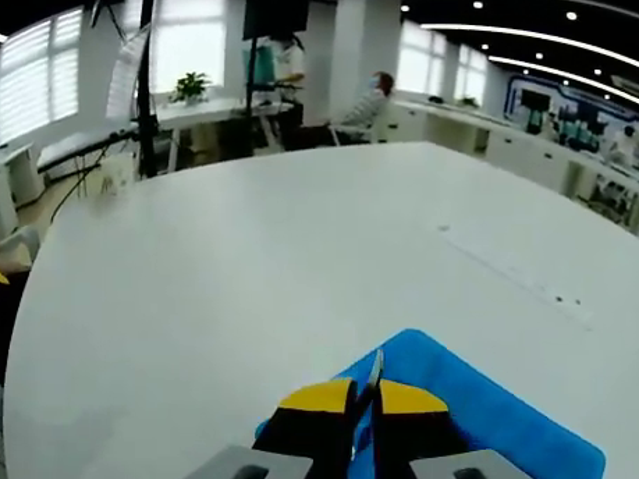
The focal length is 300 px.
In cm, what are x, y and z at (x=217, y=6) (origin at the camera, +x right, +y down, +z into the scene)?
(-163.6, -334.2, 310.7)

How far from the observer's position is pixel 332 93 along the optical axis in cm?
407.9

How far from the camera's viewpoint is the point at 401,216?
0.439 m

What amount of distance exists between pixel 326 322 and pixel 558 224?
0.522 metres

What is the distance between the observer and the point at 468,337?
0.762 ft

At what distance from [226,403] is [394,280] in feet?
0.683

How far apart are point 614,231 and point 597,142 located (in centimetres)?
477.0

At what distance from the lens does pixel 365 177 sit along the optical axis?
0.591m

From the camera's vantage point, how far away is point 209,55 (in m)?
3.476

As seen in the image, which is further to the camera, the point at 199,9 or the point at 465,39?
the point at 465,39

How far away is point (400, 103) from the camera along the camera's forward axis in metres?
3.120

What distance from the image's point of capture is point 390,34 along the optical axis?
3412 mm

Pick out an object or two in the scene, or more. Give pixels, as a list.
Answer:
- tweezers [372,380]

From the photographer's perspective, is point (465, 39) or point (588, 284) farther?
point (465, 39)

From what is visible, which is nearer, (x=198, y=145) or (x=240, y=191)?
(x=240, y=191)

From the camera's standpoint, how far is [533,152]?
6.090ft

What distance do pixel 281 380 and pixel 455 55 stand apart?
6.506 metres

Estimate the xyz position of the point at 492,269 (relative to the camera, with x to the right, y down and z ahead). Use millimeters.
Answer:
(215, 39, 323)
